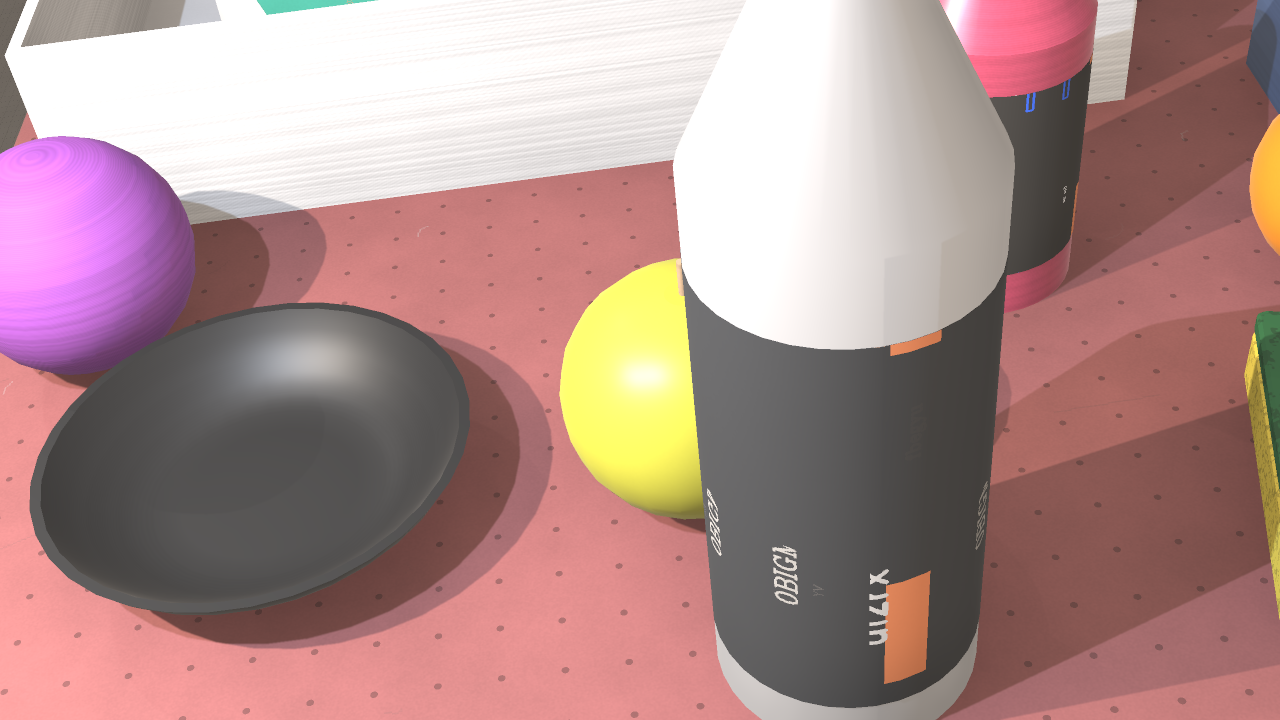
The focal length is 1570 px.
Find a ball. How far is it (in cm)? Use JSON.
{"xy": [87, 255], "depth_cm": 45.8}
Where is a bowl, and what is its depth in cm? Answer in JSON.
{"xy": [250, 458], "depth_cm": 46.3}
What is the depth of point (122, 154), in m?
0.481
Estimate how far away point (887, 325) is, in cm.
28.9
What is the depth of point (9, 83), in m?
2.577
